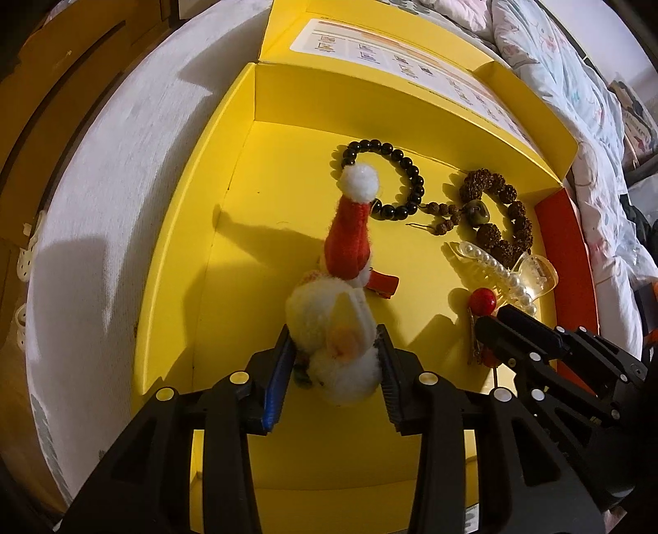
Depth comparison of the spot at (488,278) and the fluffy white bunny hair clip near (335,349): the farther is the spot at (488,278).
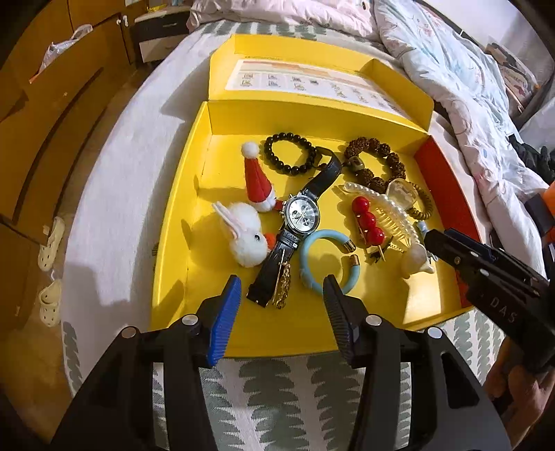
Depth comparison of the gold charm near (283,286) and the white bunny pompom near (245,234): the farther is the gold charm.
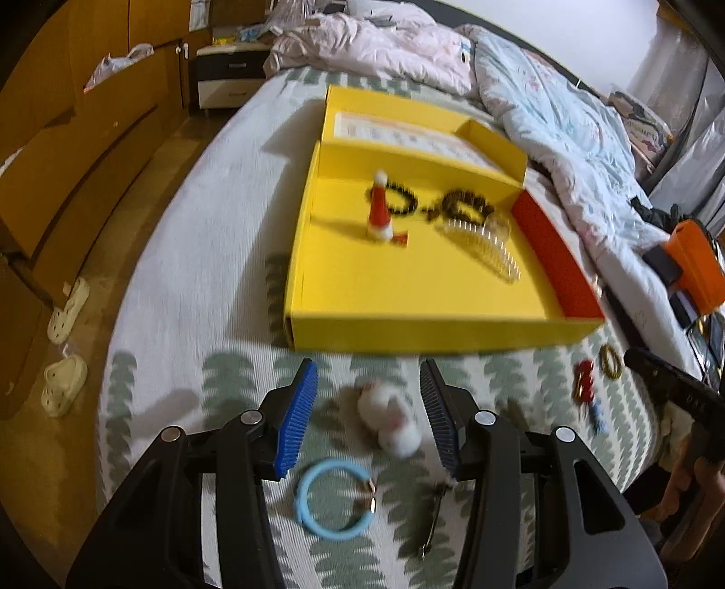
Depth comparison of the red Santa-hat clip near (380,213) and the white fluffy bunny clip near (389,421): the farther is the red Santa-hat clip.
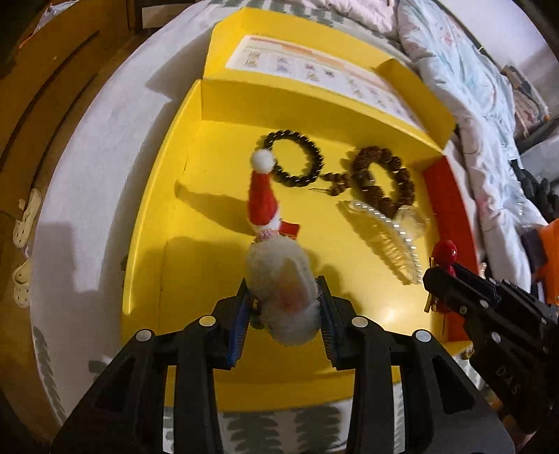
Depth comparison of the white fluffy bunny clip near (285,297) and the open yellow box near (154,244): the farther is the open yellow box.
